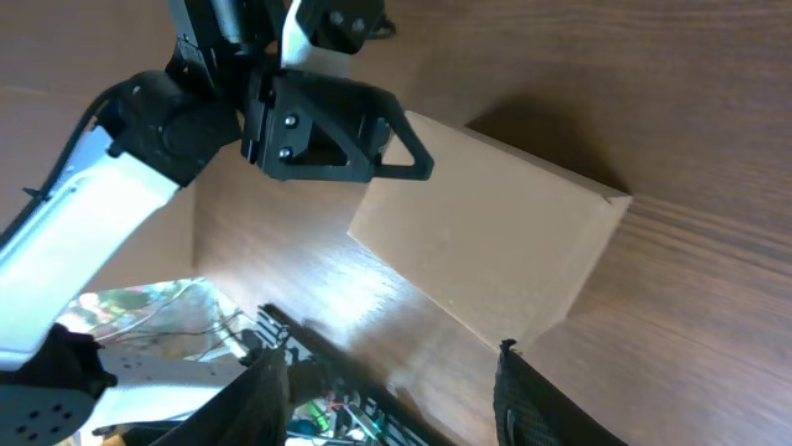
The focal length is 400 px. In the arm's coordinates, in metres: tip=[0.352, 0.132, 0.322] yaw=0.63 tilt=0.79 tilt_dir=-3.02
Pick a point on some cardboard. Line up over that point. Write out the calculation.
Cardboard: at (493, 233)
Going straight down, the gripper lands at: (648, 243)
Error right in the image ≈ -0.088 m
Error up in the image ≈ 0.010 m
Image right, in the arm's axes = (cos(yaw), sin(yaw)) = (cos(0.63), sin(0.63)) = (0.808, 0.589)
Image up, in the arm's axes = (-sin(yaw), cos(yaw)) = (-0.589, 0.808)
Move = error right × image right + error up × image up = -0.088 × (0.808, 0.589) + 0.010 × (-0.589, 0.808) = (-0.077, -0.044) m
Target = tip + move = (0.352, 0.132) + (-0.077, -0.044) = (0.275, 0.088) m
Length of the move = √((-0.077)² + (-0.044)²) = 0.089 m
Already lined up (within 0.02 m)? 0.089 ≥ 0.02, so no
